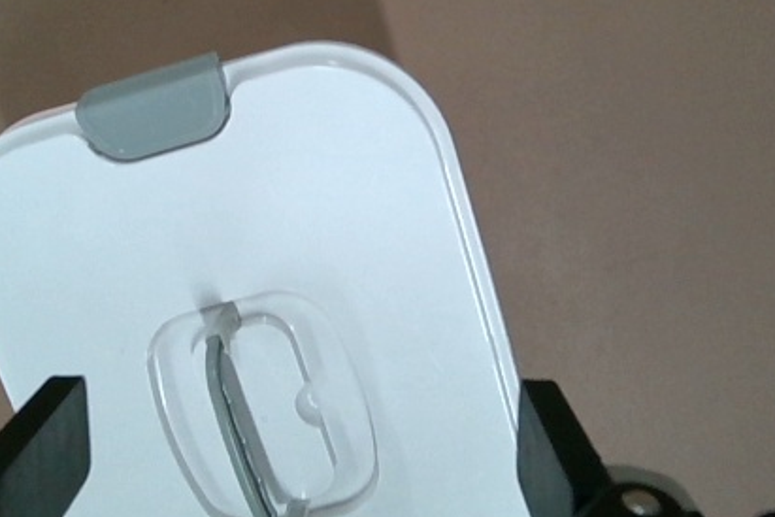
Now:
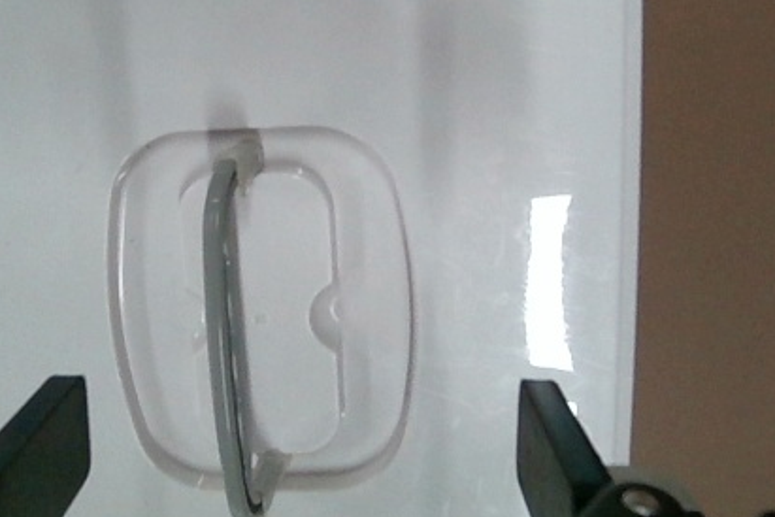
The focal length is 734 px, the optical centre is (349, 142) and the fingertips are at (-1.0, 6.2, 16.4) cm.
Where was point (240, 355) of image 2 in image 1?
[257, 443]
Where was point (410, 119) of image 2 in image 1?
[327, 273]
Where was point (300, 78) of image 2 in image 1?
[249, 264]
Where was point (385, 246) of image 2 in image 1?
[334, 352]
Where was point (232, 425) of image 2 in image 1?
[252, 485]
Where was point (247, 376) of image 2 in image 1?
[265, 456]
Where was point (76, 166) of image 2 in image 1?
[120, 350]
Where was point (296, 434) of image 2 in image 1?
[311, 485]
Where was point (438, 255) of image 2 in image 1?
[369, 352]
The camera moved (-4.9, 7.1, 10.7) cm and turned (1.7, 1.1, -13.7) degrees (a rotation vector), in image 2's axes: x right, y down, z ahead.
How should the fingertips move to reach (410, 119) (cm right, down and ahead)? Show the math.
In image 1: (327, 273)
Lens distortion: small
With the camera's turn undone = (327, 273) rotated by (-1.7, -1.1, 13.7) degrees = (280, 285)
Shift in y = 285 - 119 = 166 px
Pixels from centre = 285 - 142 = 143 px
Depth = (focal length · move down - pixels from centre · move ahead) / shift = (734 · 7.1 - 143 · 10.7) / 166 = (5211.4 - 1530.1) / 166 = 3681.3 / 166 = 22.2 cm
Right of the camera = (x - centre x) · depth / focal length = (410 - 349) · 22.2 / 734 = 1.8 cm
Down from the camera = (y - centre y) · depth / focal length = (119 - 142) · 22.2 / 734 = -0.7 cm
Offset = (right, down, depth) - fingertips = (1.8, -0.7, 22.2) - (-1.0, 6.2, 16.4) = (2.8, -6.9, 5.8) cm
Is that point where the fingertips would close? no
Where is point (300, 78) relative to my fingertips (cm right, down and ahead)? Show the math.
In image 1: (249, 264)
Lens distortion: small
With the camera's turn undone = (249, 264) rotated by (-1.7, -1.1, 13.7) degrees = (205, 258)
Shift in y = 258 - 78 = 180 px
Pixels from centre = 258 - 142 = 116 px
Depth = (focal length · move down - pixels from centre · move ahead) / shift = (734 · 7.1 - 116 · 10.7) / 180 = (5211.4 - 1241.2) / 180 = 3970.2 / 180 = 22.1 cm
Right of the camera = (x - centre x) · depth / focal length = (300 - 349) · 22.1 / 734 = -1.5 cm
Down from the camera = (y - centre y) · depth / focal length = (78 - 142) · 22.1 / 734 = -1.9 cm
Offset = (right, down, depth) - fingertips = (-1.5, -1.9, 22.1) - (-1.0, 6.2, 16.4) = (-0.5, -8.1, 5.7) cm
Is that point where the fingertips would close? no
